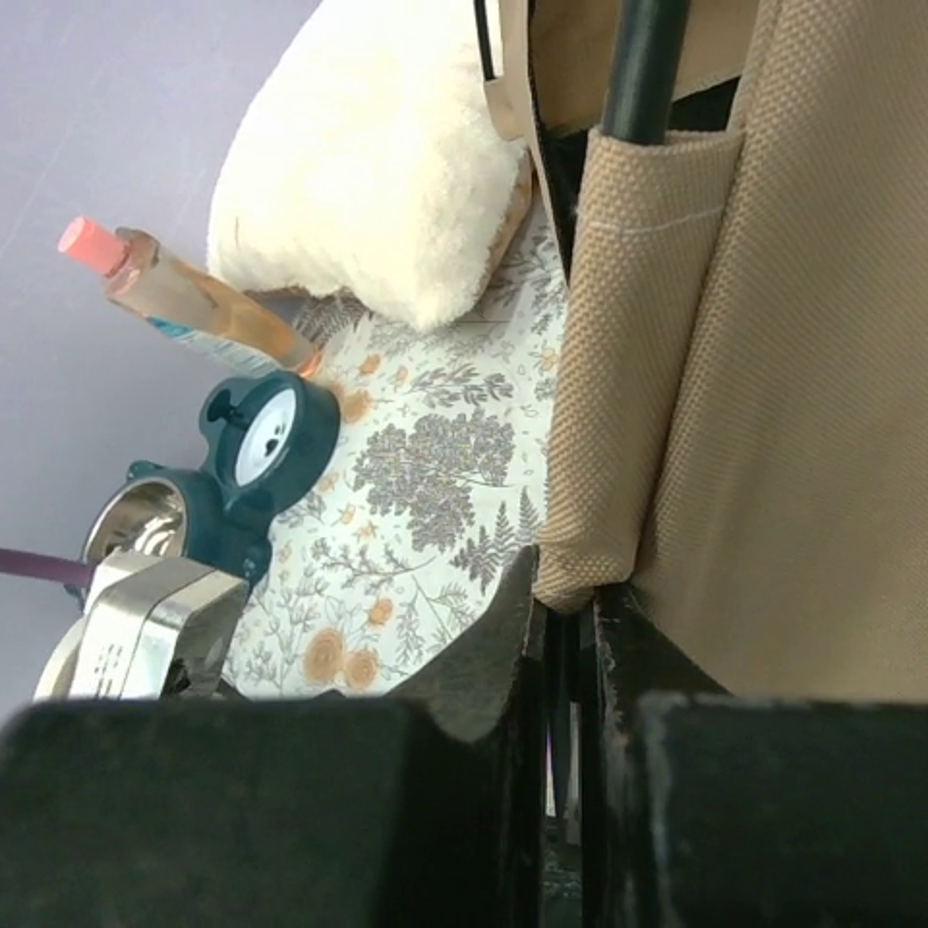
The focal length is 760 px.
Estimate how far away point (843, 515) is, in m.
0.154
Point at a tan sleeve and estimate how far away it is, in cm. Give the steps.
Pixel: (611, 370)
Opposite edges: (588, 595), (663, 145)
Apparent span = √((663 − 588)² + (595 − 145)²) = 456 px
Real span ≈ 6.3 cm
Depth = focal length × real span / apparent span = 760 × 6.3 / 456 = 10.5 cm
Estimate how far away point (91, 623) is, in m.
0.184
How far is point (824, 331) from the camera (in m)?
0.121
